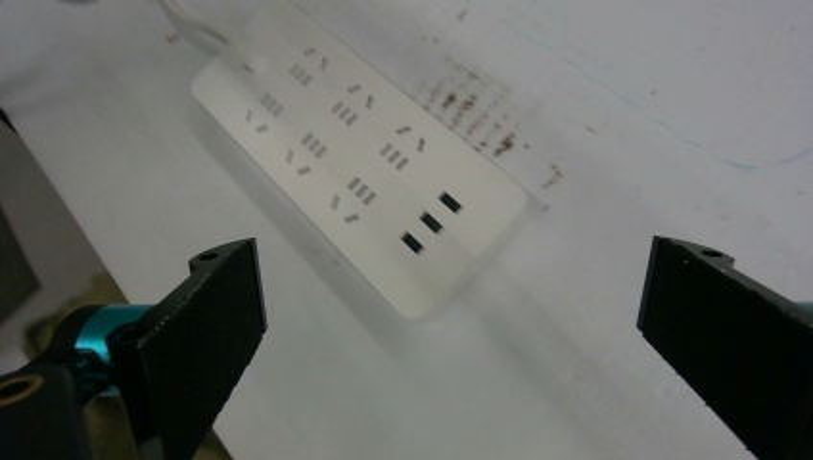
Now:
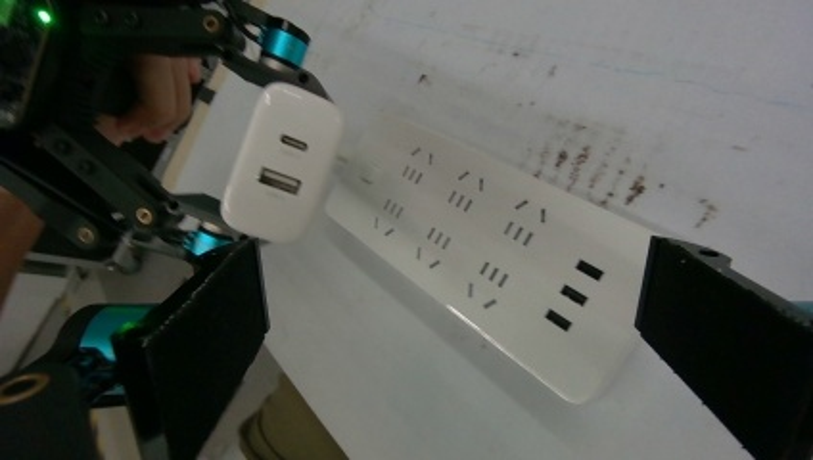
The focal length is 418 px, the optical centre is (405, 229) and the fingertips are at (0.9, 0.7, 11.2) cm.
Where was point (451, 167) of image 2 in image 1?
[343, 78]
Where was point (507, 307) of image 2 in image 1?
[367, 224]
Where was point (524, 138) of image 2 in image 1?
[420, 72]
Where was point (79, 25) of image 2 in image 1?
out of view
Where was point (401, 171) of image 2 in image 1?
[289, 68]
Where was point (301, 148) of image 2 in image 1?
out of view
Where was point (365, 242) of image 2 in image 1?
[232, 134]
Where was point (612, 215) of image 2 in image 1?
[482, 159]
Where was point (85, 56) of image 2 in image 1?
out of view
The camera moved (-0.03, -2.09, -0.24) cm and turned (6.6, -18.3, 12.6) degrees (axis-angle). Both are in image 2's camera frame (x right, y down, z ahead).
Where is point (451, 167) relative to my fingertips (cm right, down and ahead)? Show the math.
In image 1: (343, 78)
Lens distortion: small
With the camera's turn undone = (343, 78) rotated by (-6.6, 18.3, -12.6) degrees = (451, 133)
Shift in y = 133 − 167 = -34 px
Pixels from centre = 133 − 229 = -96 px
Depth = (focal length × move down − pixels from centre × move ahead) ÷ shift = (418 × (-2.09) − (-96) × (-0.24)) ÷ (-34) = (-873.62 − 23.04) ÷ (-34) = -896.66 ÷ (-34) = 26.4 cm
Right of the camera = (x − centre x) × depth ÷ focal length = (451 − 405) × 26.4 ÷ 418 = 2.9 cm
Down from the camera = (y − centre y) × depth ÷ focal length = (167 − 229) × 26.4 ÷ 418 = -3.9 cm
Offset = (right, down, depth) − fingertips = (2.9, -3.9, 26.4) − (0.9, 0.7, 11.2) = (2.0, -4.6, 15.2) cm
If I closed now, would that point be between the fingertips? no
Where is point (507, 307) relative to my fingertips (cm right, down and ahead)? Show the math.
In image 1: (367, 224)
Lens distortion: small
With the camera's turn undone = (367, 224) rotated by (-6.6, 18.3, -12.6) degrees = (507, 266)
Shift in y = 266 − 307 = -41 px
Pixels from centre = 266 − 229 = 37 px
Depth = (focal length × move down − pixels from centre × move ahead) ÷ shift = (418 × (-2.09) − 37 × (-0.24)) ÷ (-41) = (-873.62 − (-8.88)) ÷ (-41) = -864.74 ÷ (-41) = 21.1 cm
Right of the camera = (x − centre x) × depth ÷ focal length = (507 − 405) × 21.1 ÷ 418 = 5.1 cm
Down from the camera = (y − centre y) × depth ÷ focal length = (307 − 229) × 21.1 ÷ 418 = 3.9 cm
Offset = (right, down, depth) − fingertips = (5.1, 3.9, 21.1) − (0.9, 0.7, 11.2) = (4.2, 3.2, 9.9) cm
If I closed now, would that point be between the fingertips? no
